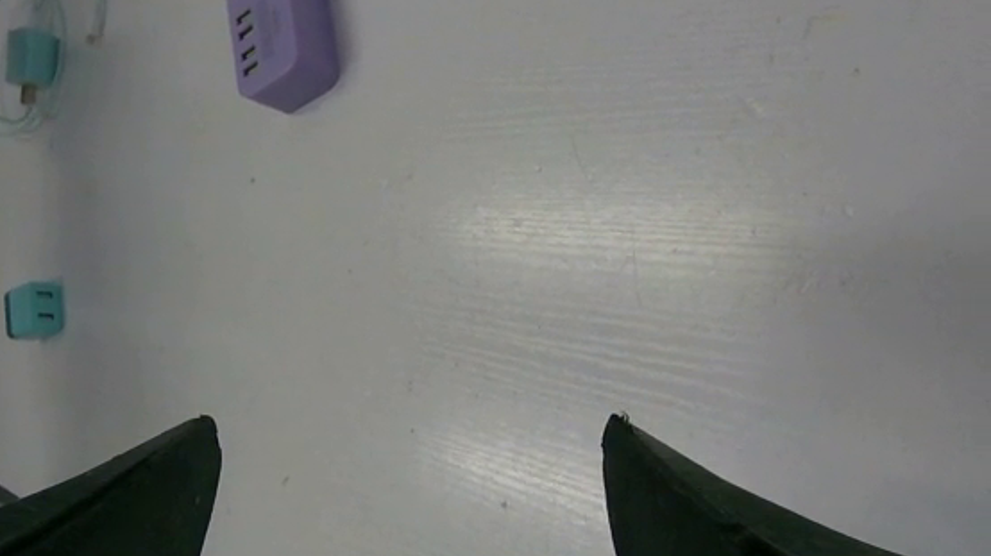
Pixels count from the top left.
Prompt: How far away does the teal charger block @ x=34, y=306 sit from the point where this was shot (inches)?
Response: Approx. 22.0 inches

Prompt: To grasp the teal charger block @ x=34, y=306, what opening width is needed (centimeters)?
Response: Approx. 4.7 centimeters

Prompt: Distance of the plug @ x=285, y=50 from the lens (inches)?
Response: Approx. 14.2 inches

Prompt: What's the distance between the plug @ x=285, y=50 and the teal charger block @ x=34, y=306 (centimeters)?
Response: Approx. 33.5 centimeters

